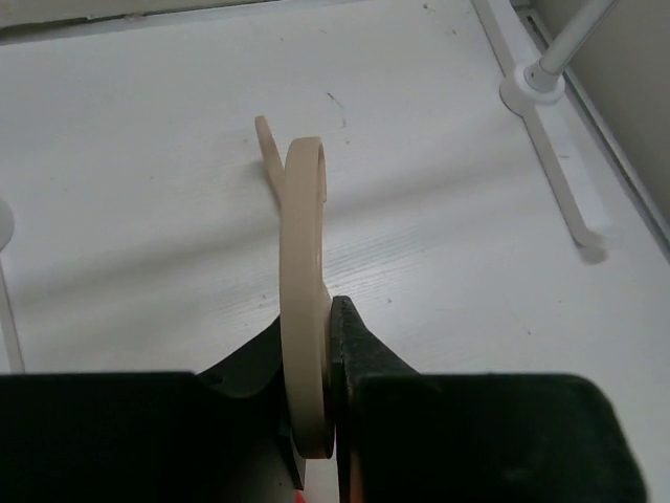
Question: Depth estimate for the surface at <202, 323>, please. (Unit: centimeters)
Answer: 30.7

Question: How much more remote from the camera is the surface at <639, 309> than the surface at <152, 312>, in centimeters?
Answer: 6.9

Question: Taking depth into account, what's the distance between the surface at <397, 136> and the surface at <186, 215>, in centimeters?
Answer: 20.7

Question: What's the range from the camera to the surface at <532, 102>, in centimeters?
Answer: 40.8

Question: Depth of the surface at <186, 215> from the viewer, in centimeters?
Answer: 33.3

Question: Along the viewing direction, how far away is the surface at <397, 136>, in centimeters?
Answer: 39.3

